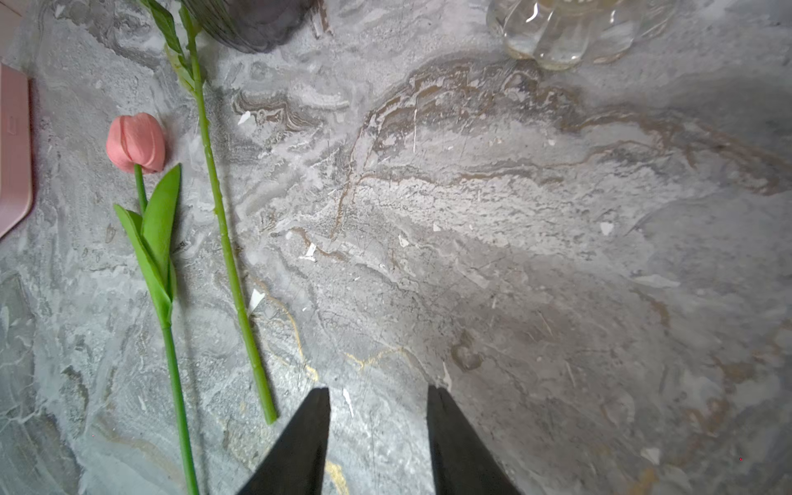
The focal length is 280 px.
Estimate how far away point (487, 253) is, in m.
0.142
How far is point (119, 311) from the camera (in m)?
0.224
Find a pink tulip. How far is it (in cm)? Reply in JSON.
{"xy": [136, 141], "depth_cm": 21.3}
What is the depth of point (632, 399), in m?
0.115
